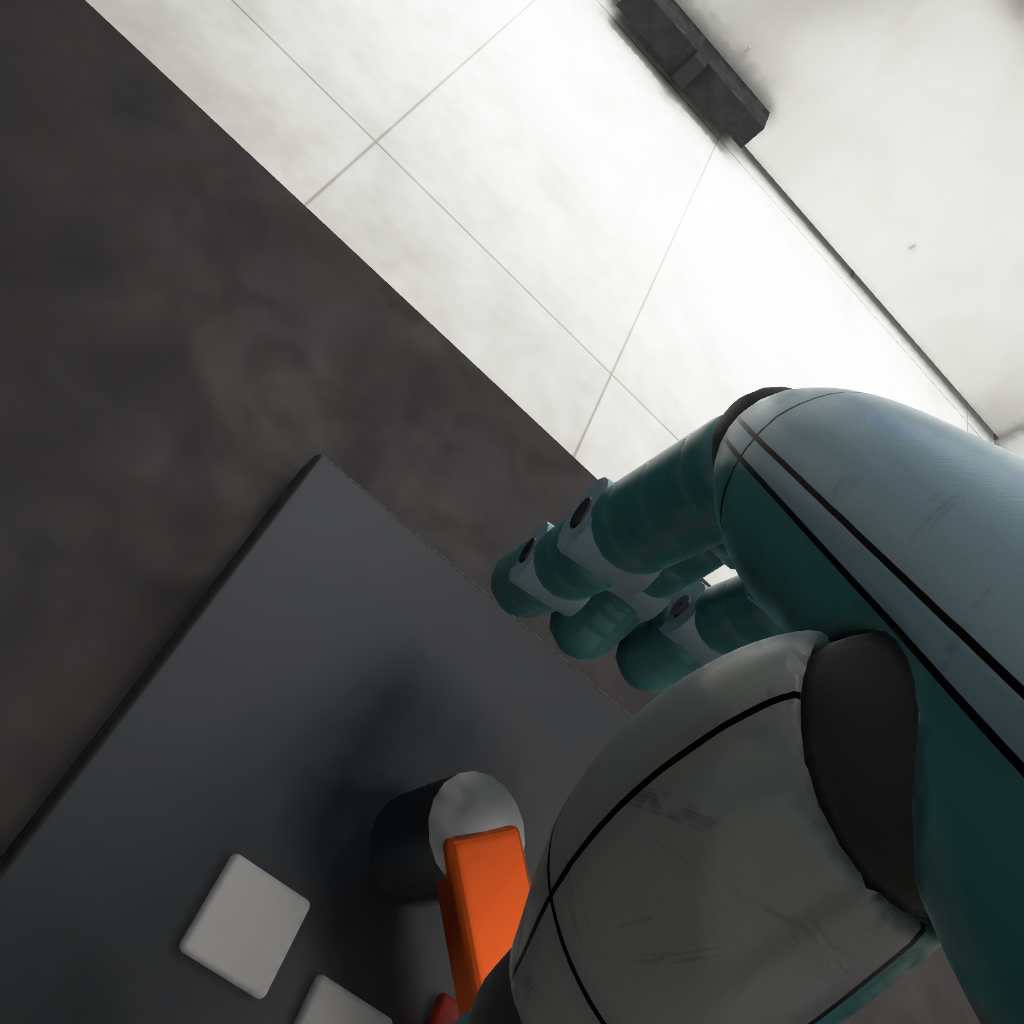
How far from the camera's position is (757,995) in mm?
85

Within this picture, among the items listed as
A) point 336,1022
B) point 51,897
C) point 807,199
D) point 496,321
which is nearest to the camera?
point 51,897

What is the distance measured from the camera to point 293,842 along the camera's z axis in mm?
213

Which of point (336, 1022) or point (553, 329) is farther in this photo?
point (553, 329)

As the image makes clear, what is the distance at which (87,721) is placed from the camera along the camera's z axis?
20.8 cm

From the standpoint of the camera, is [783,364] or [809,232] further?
[809,232]

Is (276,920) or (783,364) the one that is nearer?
(276,920)

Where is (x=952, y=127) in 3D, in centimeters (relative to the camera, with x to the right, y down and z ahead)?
(116.8, -101.9, 243.1)

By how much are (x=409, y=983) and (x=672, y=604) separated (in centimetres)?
11.2

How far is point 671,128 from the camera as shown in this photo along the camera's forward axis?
241.7 cm

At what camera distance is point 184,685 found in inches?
8.36

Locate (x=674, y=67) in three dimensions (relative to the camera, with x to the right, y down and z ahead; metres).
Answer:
(0.433, -1.185, 2.446)

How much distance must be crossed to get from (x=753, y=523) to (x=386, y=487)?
7.39 inches

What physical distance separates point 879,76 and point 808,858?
277.1 centimetres

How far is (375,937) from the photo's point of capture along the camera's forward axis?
21.6 centimetres

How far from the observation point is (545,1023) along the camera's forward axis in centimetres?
9.9

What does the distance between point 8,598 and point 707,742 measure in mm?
179

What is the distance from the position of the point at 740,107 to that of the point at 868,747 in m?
2.685

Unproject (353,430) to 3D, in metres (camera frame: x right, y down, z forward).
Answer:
(-0.050, -0.026, 0.292)

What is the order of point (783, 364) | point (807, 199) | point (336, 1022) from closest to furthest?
point (336, 1022), point (783, 364), point (807, 199)

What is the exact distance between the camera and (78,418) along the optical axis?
0.236m

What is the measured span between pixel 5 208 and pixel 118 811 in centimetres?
16.4

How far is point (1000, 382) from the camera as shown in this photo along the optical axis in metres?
2.856
